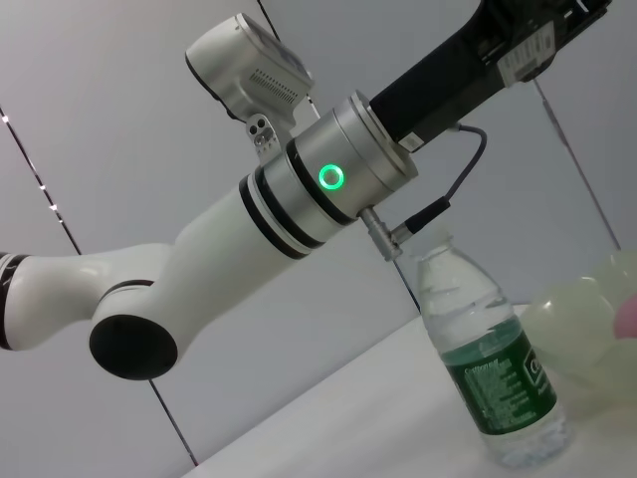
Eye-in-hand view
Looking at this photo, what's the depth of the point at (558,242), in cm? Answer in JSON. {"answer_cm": 65.9}
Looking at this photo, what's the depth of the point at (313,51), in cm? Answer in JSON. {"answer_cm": 88.6}
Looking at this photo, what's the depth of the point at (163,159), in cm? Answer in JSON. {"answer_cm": 84.4}
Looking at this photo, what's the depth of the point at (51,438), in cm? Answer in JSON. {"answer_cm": 74.3}
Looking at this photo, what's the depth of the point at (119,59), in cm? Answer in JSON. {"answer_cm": 84.4}
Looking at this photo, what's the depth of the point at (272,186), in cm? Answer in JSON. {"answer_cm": 34.2}
